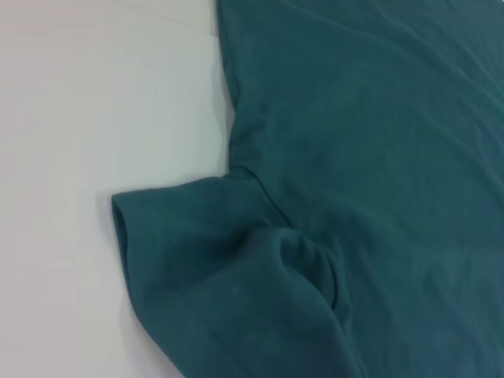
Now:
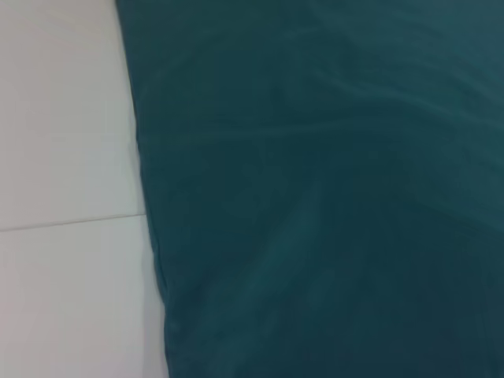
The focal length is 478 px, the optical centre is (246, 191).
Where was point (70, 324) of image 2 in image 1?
[145, 85]
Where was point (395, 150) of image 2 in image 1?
[409, 72]
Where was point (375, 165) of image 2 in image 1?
[393, 76]
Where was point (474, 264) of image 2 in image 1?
[450, 170]
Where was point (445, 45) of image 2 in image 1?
[454, 16]
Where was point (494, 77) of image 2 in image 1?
[484, 55]
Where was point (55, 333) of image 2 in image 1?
[132, 86]
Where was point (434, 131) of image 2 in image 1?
[438, 72]
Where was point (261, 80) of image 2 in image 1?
out of view
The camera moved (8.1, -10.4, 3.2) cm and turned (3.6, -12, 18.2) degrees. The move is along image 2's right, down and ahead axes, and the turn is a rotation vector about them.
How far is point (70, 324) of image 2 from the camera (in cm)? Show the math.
Match in image 1: (145, 85)
Lens distortion: small
Corrected for the turn = (145, 85) rotated by (-3.6, 12, -18.2) degrees = (223, 138)
Parallax in y = 138 − 324 = -186 px
Pixels from centre = 138 − 191 = -53 px
Depth = (focal length × move down − pixels from centre × move ahead) / parallax = (478 × (-10.4) − (-53) × 3.2) / (-186) = (-4971.2 − (-169.6)) / (-186) = -4801.6 / (-186) = 25.8 cm
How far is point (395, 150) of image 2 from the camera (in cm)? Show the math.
Match in image 1: (409, 72)
Lens distortion: small
Corrected for the turn = (409, 72) rotated by (-3.6, 12, -18.2) degrees = (479, 29)
Parallax in y = 29 − 150 = -121 px
Pixels from centre = 29 − 191 = -162 px
Depth = (focal length × move down − pixels from centre × move ahead) / parallax = (478 × (-10.4) − (-162) × 3.2) / (-121) = (-4971.2 − (-518.4)) / (-121) = -4452.8 / (-121) = 36.8 cm
